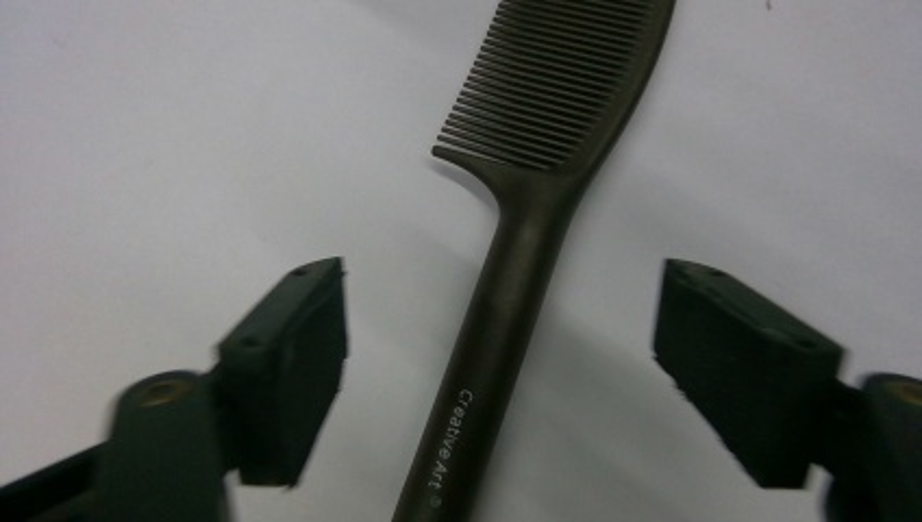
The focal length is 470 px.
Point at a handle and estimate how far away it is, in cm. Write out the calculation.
Location: (479, 383)
Endpoints: (456, 346), (518, 367)
Size in pixels = √((518 − 456)² + (367 − 346)²) = 65 px
True size ≈ 1.7 cm
Distance = focal length × true size ÷ size in pixels = 470 × 1.7 ÷ 65 = 12.3 cm
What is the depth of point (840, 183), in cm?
13.6
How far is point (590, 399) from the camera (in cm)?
13.5
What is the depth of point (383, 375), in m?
0.140
